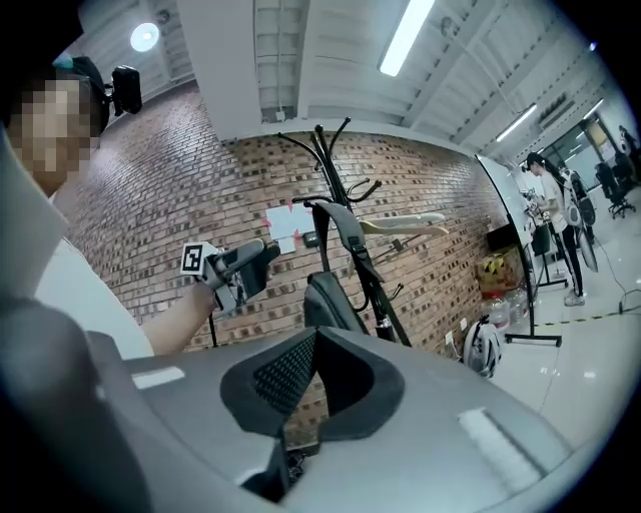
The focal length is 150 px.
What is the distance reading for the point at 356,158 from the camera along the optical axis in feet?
3.818

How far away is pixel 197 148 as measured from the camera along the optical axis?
3.164ft

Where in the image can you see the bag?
(326,306)

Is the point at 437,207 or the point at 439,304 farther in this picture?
the point at 437,207

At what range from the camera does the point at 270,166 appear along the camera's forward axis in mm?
1012

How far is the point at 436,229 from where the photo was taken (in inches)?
12.36

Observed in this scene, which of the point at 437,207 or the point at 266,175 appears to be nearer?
the point at 266,175

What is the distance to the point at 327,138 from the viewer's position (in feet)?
3.877

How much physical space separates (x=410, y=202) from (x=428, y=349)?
118.0cm

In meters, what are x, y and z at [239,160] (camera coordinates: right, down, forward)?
(-0.635, -0.734, 0.988)

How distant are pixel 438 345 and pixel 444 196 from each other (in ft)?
4.674

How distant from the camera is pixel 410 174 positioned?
1.245 metres

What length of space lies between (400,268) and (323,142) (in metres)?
0.927

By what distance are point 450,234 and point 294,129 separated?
1754mm

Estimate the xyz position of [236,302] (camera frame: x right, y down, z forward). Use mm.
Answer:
(-149, 84, 241)

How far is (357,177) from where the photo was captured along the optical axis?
3.638 ft

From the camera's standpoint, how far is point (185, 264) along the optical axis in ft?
0.746

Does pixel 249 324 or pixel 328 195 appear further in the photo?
pixel 328 195
